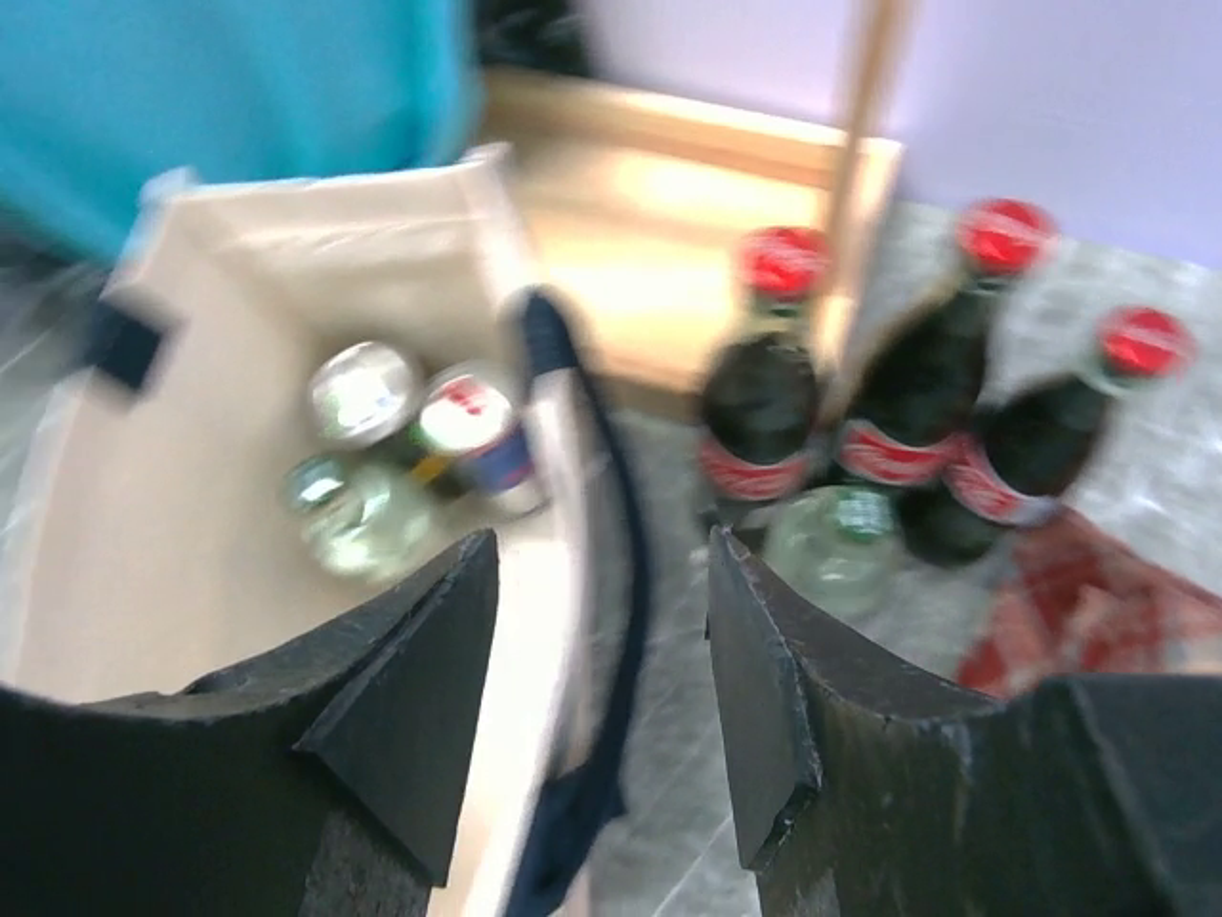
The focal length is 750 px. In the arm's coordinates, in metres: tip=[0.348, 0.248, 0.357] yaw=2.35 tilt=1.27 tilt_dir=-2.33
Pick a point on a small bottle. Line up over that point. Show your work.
Small bottle: pixel (367, 520)
Where the gripper would land: (681, 696)
Gap right in the picture ≈ -0.151 m
Gap up in the picture ≈ 0.075 m
Picture right, in the arm's axes = (cos(yaw), sin(yaw)) = (cos(2.35), sin(2.35)) = (-0.703, 0.711)
Picture up, in the arm's axes = (-sin(yaw), cos(yaw)) = (-0.711, -0.703)
Move = gap right · picture right + gap up · picture up = -0.151 · (-0.703, 0.711) + 0.075 · (-0.711, -0.703) = (0.053, -0.160) m
Target = tip + move = (0.348, 0.248) + (0.053, -0.160) = (0.401, 0.088) m
Length of the move = √(0.053² + (-0.160)²) = 0.169 m
Already lined up (within 0.02 m)? 0.169 ≥ 0.02, so no
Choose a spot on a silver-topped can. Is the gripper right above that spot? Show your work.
Silver-topped can: pixel (468, 421)
Where the gripper would land: (681, 696)
Gap right in the picture ≈ -0.103 m
Gap up in the picture ≈ 0.129 m
Picture right, in the arm's axes = (cos(yaw), sin(yaw)) = (cos(2.35), sin(2.35)) = (-0.703, 0.711)
Picture up, in the arm's axes = (-sin(yaw), cos(yaw)) = (-0.711, -0.703)
Move = gap right · picture right + gap up · picture up = -0.103 · (-0.703, 0.711) + 0.129 · (-0.711, -0.703) = (-0.019, -0.164) m
Target = tip + move = (0.348, 0.248) + (-0.019, -0.164) = (0.329, 0.084) m
Length of the move = √((-0.019)² + (-0.164)²) = 0.165 m
Lined up (within 0.02 m)? 0.165 ≥ 0.02, so no
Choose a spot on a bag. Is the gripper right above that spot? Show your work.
Bag: pixel (163, 574)
Where the gripper would land: (681, 696)
Gap right in the picture ≈ -0.210 m
Gap up in the picture ≈ 0.033 m
Picture right, in the arm's axes = (cos(yaw), sin(yaw)) = (cos(2.35), sin(2.35)) = (-0.703, 0.711)
Picture up, in the arm's axes = (-sin(yaw), cos(yaw)) = (-0.711, -0.703)
Move = gap right · picture right + gap up · picture up = -0.210 · (-0.703, 0.711) + 0.033 · (-0.711, -0.703) = (0.124, -0.173) m
Target = tip + move = (0.348, 0.248) + (0.124, -0.173) = (0.472, 0.075) m
Length of the move = √(0.124² + (-0.173)²) = 0.213 m
Lined up (within 0.02 m)? 0.213 ≥ 0.02, so no
